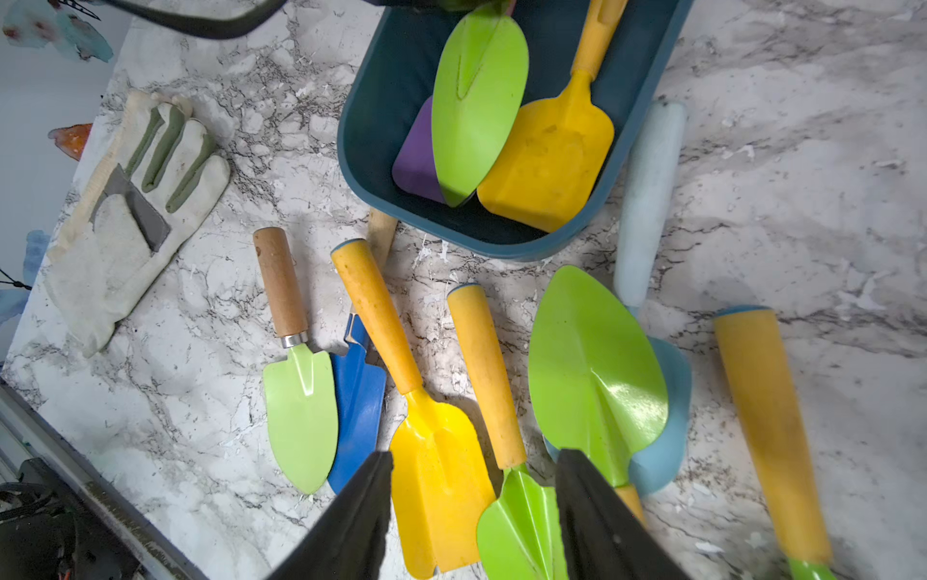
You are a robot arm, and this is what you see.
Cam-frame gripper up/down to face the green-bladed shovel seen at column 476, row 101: up
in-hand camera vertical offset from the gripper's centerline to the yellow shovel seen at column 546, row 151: up by 7 cm
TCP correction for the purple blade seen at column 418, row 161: left by 4 cm and up by 6 cm
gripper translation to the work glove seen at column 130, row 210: left by 35 cm, up by 1 cm and forward by 27 cm
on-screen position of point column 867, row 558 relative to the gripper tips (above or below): below
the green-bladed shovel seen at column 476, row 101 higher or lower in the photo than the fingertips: higher
